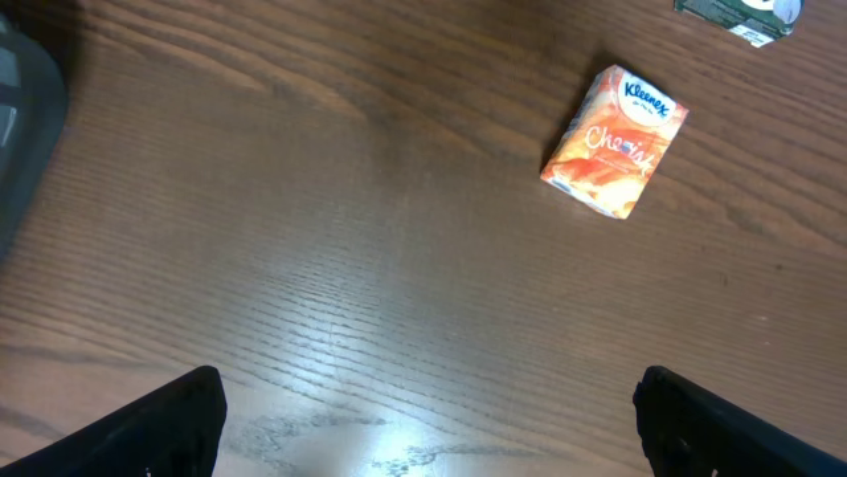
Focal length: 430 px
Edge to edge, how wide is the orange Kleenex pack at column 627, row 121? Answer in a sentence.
For the orange Kleenex pack at column 627, row 121, the width is 5.3 centimetres.
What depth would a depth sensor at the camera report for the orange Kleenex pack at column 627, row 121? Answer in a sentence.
The estimated depth of the orange Kleenex pack at column 627, row 121 from the camera is 24.0 centimetres.
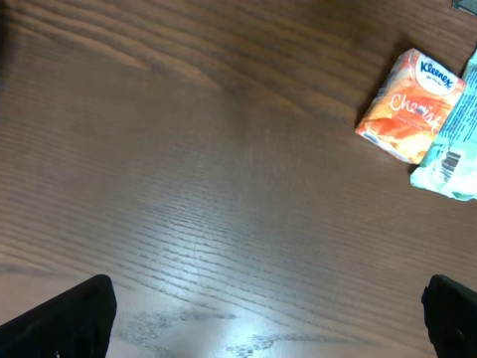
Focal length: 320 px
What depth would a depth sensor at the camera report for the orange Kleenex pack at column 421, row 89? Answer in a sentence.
The estimated depth of the orange Kleenex pack at column 421, row 89 from the camera is 24.0 centimetres.
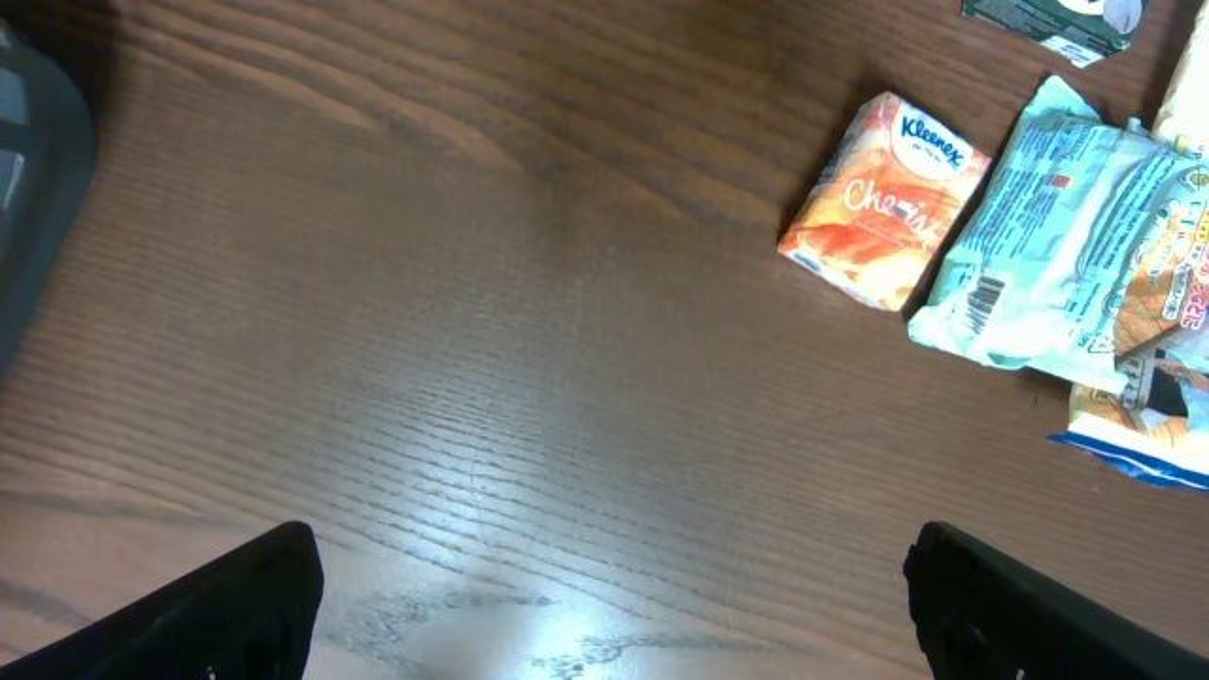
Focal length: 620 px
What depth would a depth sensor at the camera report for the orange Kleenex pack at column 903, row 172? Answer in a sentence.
The estimated depth of the orange Kleenex pack at column 903, row 172 from the camera is 23.9 centimetres.
